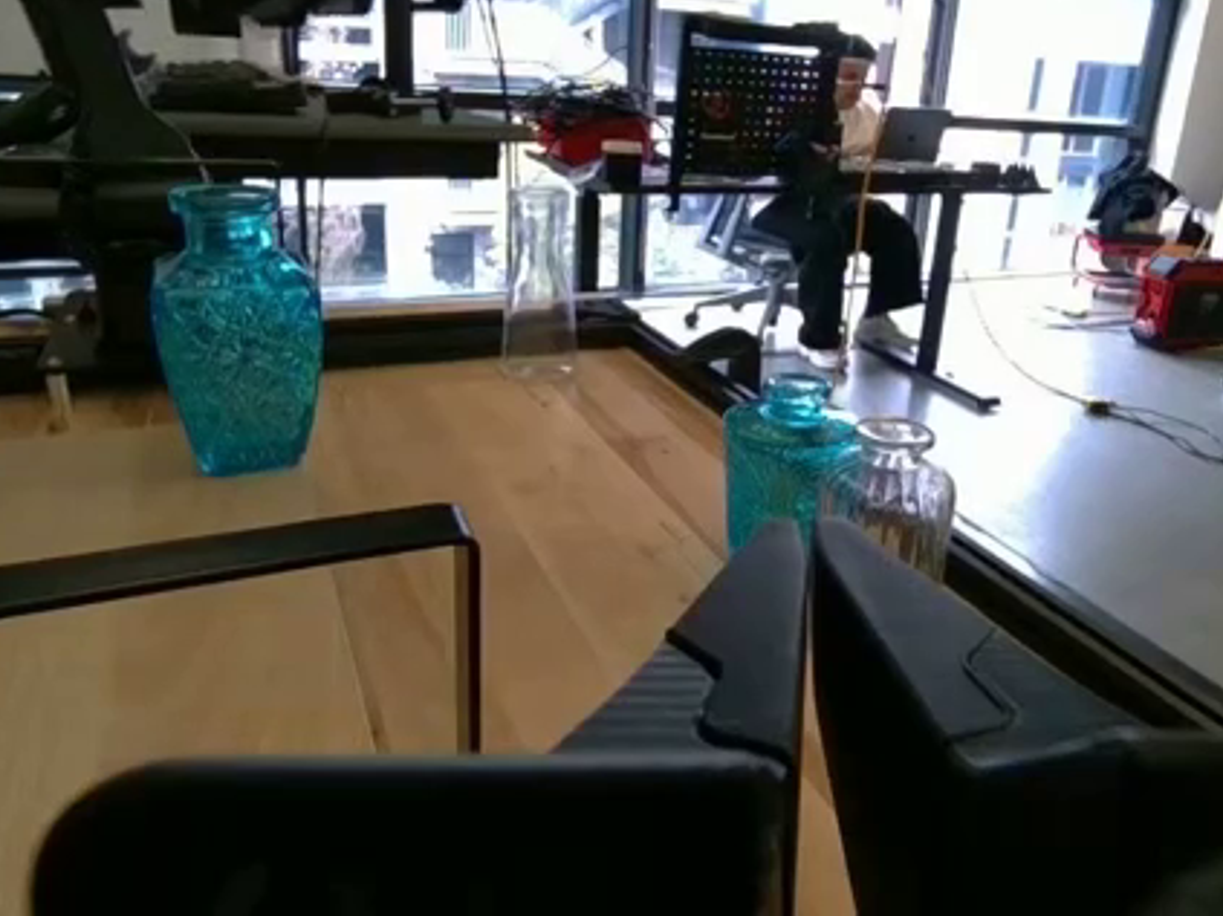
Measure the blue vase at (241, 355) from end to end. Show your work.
Real size ≈ 13.0 cm
Endpoints: (220, 185), (256, 468)
Size in the image = √((256 - 220)² + (468 - 185)²) = 285 px
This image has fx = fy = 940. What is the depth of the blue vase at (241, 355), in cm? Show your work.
Distance from the camera = focal length · real size / size in the image = 940 · 13.0 / 285 = 42.9 cm
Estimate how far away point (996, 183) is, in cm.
324.8
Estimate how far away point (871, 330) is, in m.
4.001
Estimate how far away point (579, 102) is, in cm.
291.7
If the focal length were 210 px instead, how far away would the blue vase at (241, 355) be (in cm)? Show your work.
Distance from the camera = focal length · real size / size in the image = 210 · 13.0 / 285 = 9.6 cm
